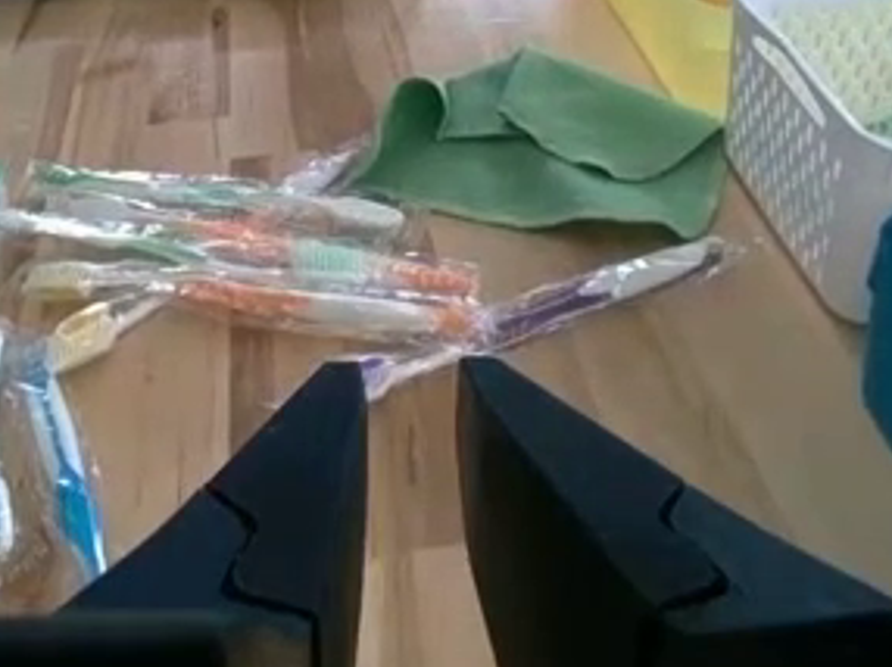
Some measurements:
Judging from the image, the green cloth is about 15.5 cm long.
